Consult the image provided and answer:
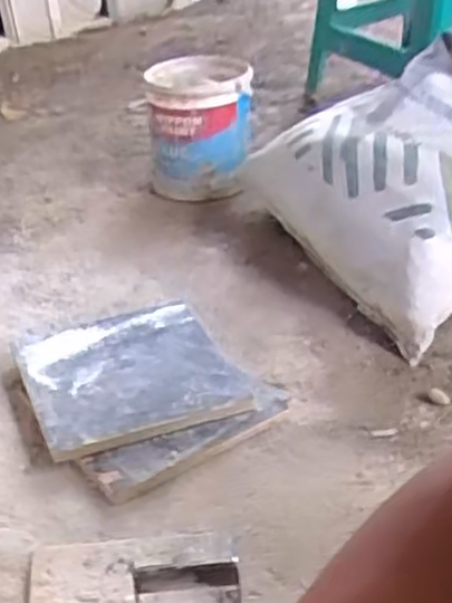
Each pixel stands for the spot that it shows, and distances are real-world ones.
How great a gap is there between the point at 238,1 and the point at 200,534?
6.618 ft

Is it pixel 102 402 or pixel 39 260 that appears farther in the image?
pixel 39 260

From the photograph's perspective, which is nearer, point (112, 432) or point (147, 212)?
point (112, 432)

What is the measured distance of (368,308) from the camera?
42.58 inches

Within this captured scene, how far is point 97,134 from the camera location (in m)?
1.691

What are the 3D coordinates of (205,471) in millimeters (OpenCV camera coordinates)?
(-23, 191, 886)

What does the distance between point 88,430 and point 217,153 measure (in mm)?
660

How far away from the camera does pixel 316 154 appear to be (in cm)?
117.9

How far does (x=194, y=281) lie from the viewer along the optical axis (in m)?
1.219

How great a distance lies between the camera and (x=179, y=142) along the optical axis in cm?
140.7

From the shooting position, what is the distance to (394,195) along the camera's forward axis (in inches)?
42.38

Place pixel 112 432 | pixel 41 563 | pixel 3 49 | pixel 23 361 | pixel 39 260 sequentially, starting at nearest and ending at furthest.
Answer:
pixel 41 563, pixel 112 432, pixel 23 361, pixel 39 260, pixel 3 49

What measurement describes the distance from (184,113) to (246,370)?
0.539m

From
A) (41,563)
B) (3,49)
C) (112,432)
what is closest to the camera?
(41,563)

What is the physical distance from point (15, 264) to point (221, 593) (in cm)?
71.9

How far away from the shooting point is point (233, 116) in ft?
4.616

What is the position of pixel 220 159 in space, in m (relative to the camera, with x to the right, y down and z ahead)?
(-0.014, -0.231, 1.421)

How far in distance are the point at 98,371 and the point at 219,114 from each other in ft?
1.913

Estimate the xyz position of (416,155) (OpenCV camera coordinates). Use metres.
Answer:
(0.238, -0.177, 1.095)

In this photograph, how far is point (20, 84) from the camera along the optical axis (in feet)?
6.580

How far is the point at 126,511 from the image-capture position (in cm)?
84.0

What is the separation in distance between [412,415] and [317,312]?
0.225 meters
